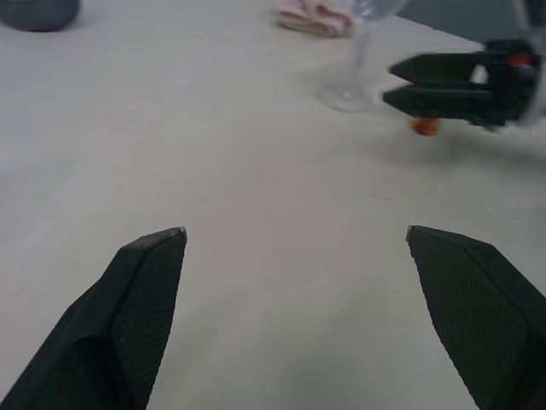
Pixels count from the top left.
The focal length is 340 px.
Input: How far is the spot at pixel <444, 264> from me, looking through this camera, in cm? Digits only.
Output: 8.4
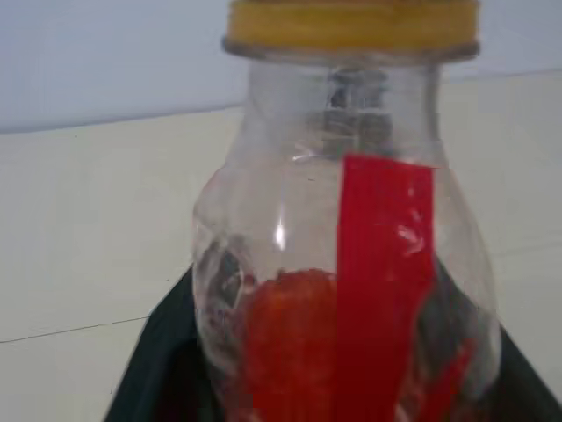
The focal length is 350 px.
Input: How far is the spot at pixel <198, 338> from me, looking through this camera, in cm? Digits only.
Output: 6.8
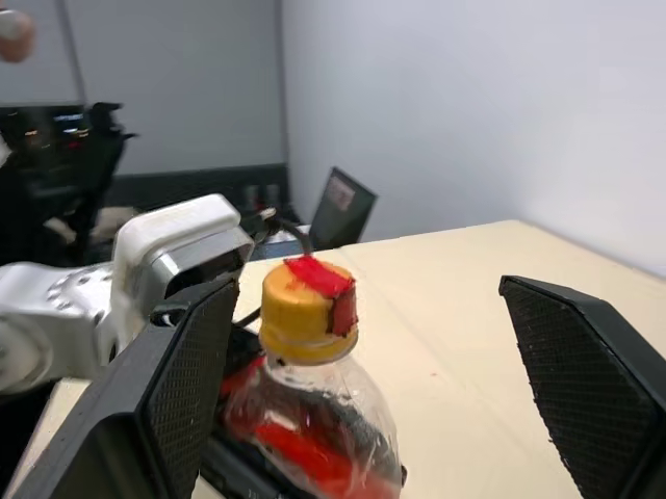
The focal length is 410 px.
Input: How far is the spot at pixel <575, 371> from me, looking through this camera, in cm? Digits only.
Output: 7.4
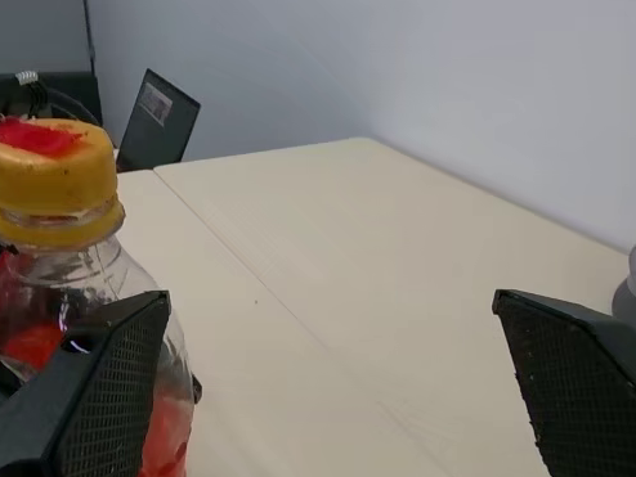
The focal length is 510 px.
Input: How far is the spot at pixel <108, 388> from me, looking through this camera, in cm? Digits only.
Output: 7.0
